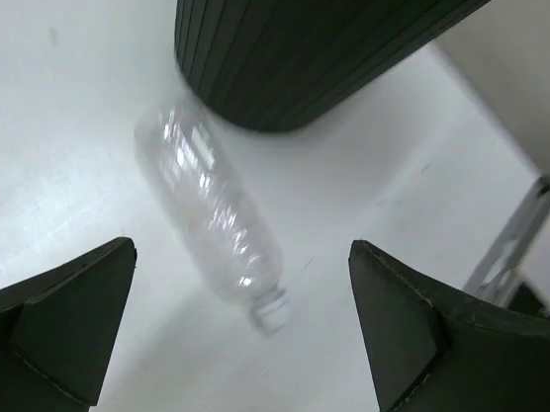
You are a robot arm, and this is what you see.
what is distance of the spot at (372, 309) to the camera 12.2 cm
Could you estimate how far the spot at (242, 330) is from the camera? 35.3 cm
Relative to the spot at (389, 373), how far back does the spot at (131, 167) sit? 23.6 cm
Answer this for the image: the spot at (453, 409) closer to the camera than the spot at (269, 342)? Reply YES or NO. YES
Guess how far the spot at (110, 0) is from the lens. 36.8 cm
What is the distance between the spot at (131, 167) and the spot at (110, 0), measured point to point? 17.1 cm
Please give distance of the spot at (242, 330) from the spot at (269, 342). 2.8 cm
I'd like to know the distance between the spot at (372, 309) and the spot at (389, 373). 2.0 cm
